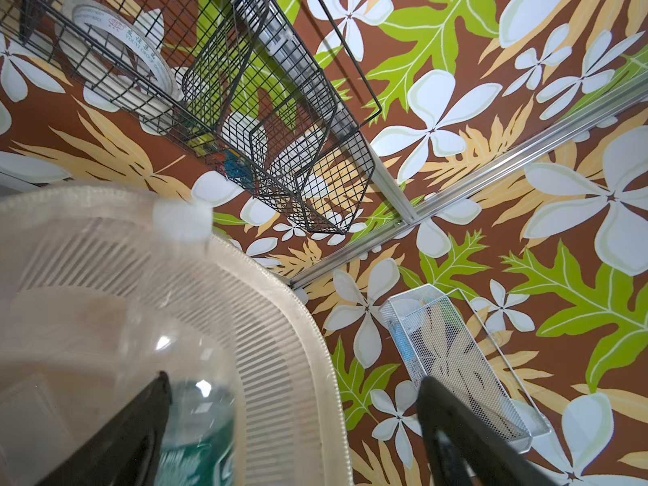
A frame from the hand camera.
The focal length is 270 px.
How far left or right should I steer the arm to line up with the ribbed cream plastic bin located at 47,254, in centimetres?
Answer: 13.7 cm left.
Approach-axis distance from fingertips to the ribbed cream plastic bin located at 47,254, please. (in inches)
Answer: Roughly 2.9 in.
